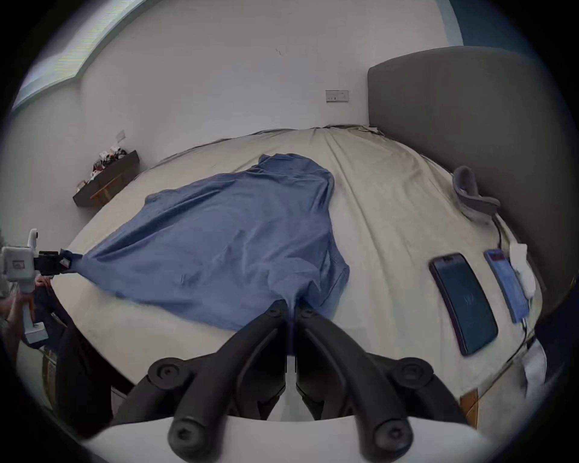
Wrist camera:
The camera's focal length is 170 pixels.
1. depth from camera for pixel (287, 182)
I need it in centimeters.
Depth: 40.7 centimeters.
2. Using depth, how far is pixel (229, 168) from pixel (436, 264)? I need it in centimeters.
About 67.2 centimeters, straight-line.
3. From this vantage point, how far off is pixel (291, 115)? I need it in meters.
I'd say 1.126 meters.
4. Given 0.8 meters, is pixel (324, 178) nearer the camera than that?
Yes.
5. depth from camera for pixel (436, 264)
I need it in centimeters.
19.3 centimeters, roughly.
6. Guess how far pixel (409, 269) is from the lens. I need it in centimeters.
Pixel (409, 269) sits about 20.5 centimeters away.
